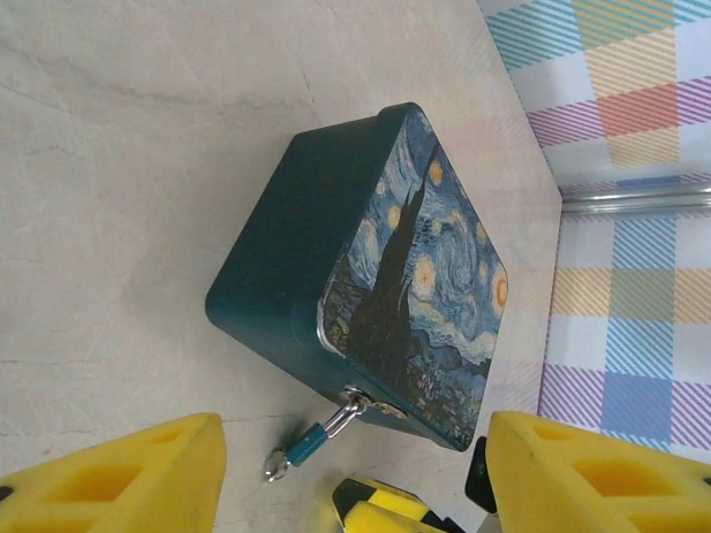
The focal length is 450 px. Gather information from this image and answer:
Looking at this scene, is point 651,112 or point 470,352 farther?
point 651,112

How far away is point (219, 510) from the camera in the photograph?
0.22 m

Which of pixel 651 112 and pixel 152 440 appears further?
pixel 651 112

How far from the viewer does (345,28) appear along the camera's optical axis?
0.964ft

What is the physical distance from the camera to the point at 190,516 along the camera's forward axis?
7.5 cm

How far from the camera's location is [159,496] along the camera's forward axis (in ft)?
0.21

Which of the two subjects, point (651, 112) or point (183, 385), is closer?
point (183, 385)

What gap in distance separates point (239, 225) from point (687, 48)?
550 mm

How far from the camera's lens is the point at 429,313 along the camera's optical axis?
0.23m

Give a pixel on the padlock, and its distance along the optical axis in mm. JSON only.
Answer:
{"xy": [305, 443], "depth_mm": 242}

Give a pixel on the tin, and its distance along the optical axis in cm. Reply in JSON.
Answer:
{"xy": [301, 252], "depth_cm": 18.9}

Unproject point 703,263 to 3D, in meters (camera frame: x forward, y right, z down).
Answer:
(0.695, 0.537, -0.005)

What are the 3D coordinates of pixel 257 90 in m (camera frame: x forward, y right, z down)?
(0.236, -0.051, -0.092)

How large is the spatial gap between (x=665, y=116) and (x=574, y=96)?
0.13 m

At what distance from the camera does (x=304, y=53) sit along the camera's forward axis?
0.865 ft

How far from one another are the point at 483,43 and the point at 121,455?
1.716 feet

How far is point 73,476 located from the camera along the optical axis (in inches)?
2.66

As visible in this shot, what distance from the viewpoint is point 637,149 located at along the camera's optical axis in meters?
0.67

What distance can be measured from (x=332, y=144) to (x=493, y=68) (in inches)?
14.48
